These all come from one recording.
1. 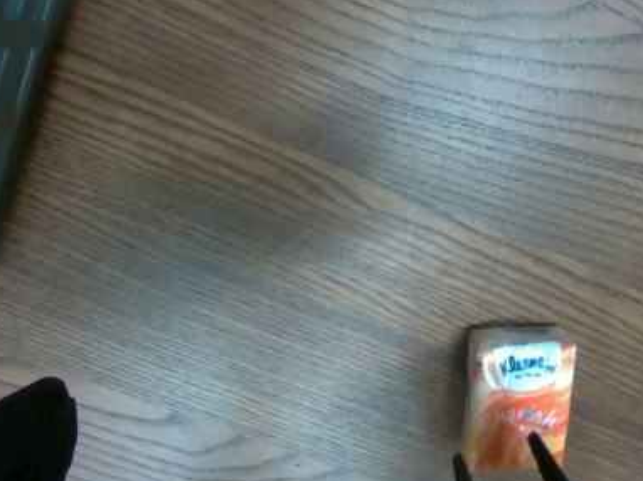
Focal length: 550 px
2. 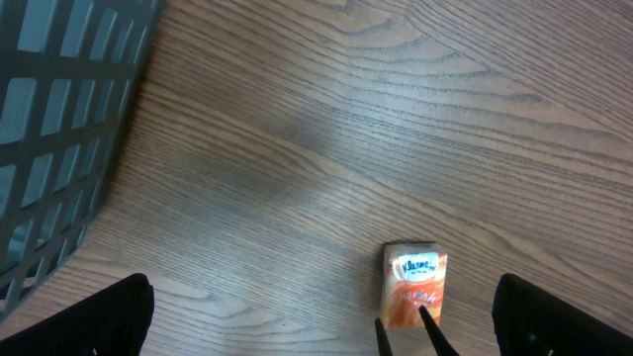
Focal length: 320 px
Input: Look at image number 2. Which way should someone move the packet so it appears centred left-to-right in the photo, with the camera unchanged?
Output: left
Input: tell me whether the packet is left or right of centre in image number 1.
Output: right
